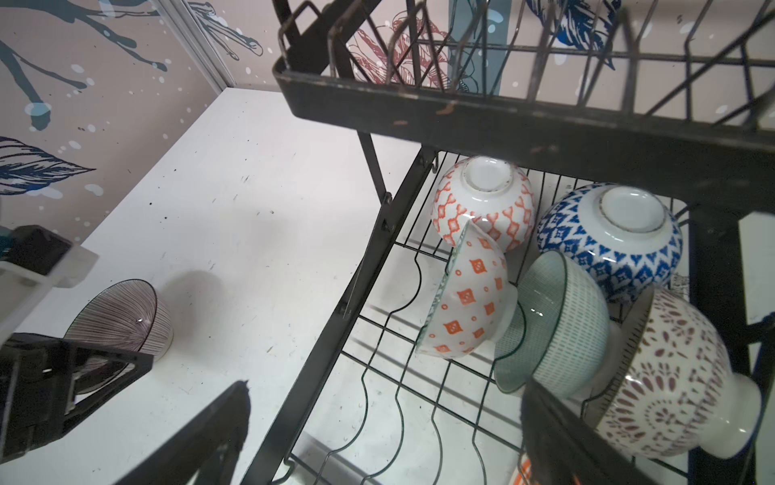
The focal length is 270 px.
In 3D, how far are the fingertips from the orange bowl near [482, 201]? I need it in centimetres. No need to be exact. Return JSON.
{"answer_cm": 21}
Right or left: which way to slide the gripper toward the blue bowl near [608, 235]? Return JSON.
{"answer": "right"}
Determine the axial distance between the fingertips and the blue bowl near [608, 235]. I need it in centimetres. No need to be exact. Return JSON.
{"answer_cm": 14}
